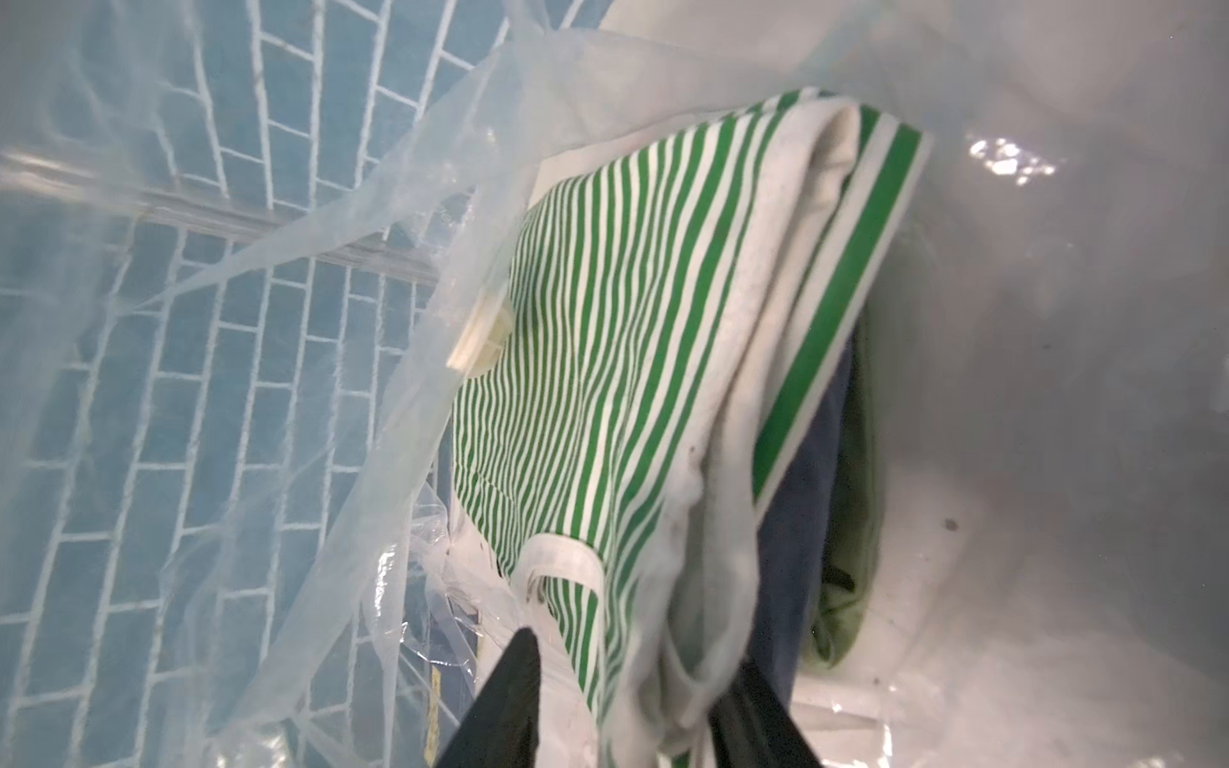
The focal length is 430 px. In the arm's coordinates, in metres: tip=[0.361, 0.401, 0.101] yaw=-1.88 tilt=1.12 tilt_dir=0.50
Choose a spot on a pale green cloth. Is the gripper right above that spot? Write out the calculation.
Pale green cloth: at (851, 532)
Spot straight below the gripper: (812, 599)
Error right in the image ≈ 0.012 m
Error up in the image ≈ 0.019 m
Image right, in the arm's axes = (cos(yaw), sin(yaw)) = (cos(-1.88), sin(-1.88)) = (-0.304, -0.953)
Image up, in the arm's axes = (-sin(yaw), cos(yaw)) = (0.953, -0.304)
Move = error right * image right + error up * image up = 0.012 * (-0.304, -0.953) + 0.019 * (0.953, -0.304) = (0.014, -0.017) m
Target = tip + move = (0.361, 0.401) + (0.014, -0.017) = (0.375, 0.384) m
Distance to move = sqrt(0.014^2 + (-0.017)^2) = 0.022 m
Lined up (within 0.02 m)? 0.022 >= 0.02, so no
